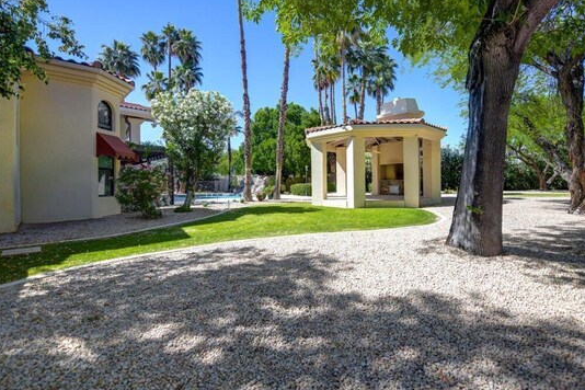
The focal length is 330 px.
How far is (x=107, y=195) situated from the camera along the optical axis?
15841 mm

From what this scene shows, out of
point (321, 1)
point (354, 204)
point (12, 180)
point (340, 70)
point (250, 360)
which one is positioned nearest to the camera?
point (250, 360)

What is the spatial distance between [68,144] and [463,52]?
15396mm

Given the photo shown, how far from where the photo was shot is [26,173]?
44.2ft

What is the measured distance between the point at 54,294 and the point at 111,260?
205 centimetres

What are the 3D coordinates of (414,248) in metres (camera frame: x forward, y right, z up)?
(7.32, 2.77, -1.19)

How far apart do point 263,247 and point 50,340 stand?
4.65 m

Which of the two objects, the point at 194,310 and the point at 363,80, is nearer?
the point at 194,310

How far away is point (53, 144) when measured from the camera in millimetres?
13792

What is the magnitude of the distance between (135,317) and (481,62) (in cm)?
736

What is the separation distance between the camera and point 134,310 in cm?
464

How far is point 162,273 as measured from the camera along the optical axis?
20.4 feet

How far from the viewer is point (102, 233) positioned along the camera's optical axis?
37.4 ft

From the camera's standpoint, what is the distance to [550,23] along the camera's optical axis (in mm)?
8517

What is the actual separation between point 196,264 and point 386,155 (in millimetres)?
20656

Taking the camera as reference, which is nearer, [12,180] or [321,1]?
[321,1]

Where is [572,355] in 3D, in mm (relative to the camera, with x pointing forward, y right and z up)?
(3125, 2748, -1572)

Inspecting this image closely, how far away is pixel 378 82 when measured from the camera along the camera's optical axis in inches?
1591

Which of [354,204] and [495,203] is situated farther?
[354,204]

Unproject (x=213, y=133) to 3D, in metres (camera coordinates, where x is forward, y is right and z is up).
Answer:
(16.58, -3.95, 3.12)

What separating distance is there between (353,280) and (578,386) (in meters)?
3.09

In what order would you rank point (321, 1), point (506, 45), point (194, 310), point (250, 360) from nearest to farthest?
point (250, 360) < point (194, 310) < point (506, 45) < point (321, 1)

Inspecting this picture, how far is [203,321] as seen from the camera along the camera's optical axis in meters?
4.20
